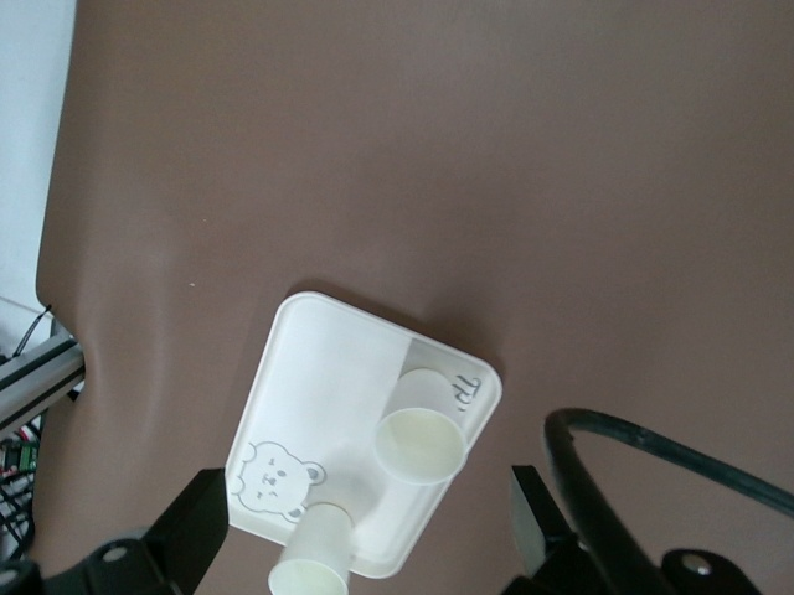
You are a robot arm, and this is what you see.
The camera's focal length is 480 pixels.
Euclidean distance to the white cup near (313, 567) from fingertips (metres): 0.344
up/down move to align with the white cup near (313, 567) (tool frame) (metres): 0.220 down
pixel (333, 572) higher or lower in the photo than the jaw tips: lower
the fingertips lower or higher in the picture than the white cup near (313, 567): higher
